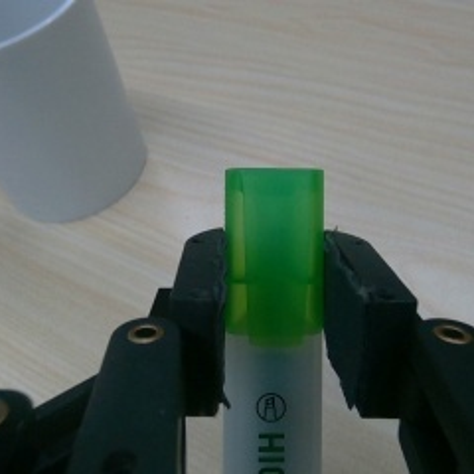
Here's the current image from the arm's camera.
**Question:** Can you estimate how long the translucent green cap at pixel <273, 196> is, in cm?
**Answer:** 3.8 cm.

**Question:** Out of the translucent green cap at pixel <273, 196> and the white cup at pixel <4, 62>, which is closer in?
**Answer:** The translucent green cap.

**Question:** Verify: width of the translucent green cap at pixel <273, 196> > 3.7 cm?
**Answer:** No.

